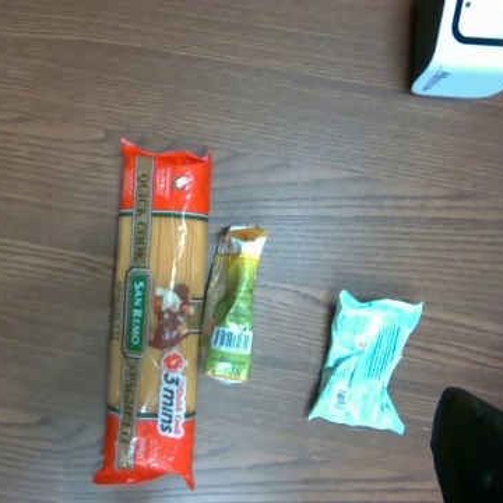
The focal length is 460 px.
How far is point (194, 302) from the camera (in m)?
0.413
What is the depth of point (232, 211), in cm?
44.6
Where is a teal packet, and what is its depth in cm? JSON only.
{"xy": [369, 359], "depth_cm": 42.1}
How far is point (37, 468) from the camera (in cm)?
43.2
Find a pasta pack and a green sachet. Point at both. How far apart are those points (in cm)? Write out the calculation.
Pasta pack: at (155, 329), depth ≈ 40.2 cm
Green sachet: at (234, 303), depth ≈ 38.8 cm
Difference across the image ≈ 7.2 cm
Depth difference = 40.2 − 38.8 = 1.4 cm
Straight-line distance = √(difference across the image² + depth difference²) = √(7.2² + 1.4²) = 7.3 cm
